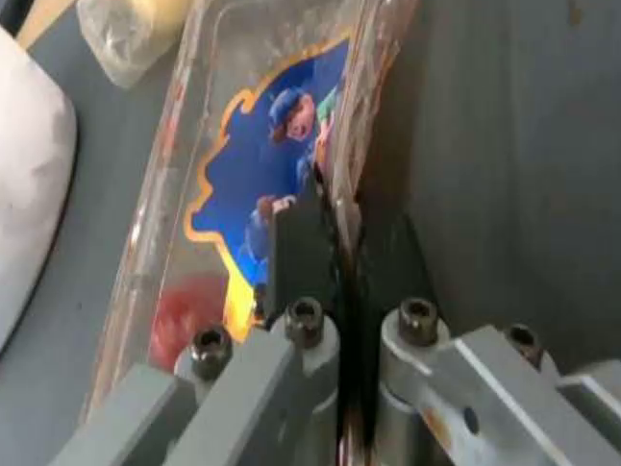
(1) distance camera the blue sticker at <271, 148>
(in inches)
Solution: 6.2
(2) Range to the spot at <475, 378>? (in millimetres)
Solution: 77
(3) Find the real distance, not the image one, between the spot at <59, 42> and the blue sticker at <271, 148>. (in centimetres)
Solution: 41.2
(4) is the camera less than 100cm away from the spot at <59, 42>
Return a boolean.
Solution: true
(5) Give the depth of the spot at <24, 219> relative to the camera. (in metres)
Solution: 0.274
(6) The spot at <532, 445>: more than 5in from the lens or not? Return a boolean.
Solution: false
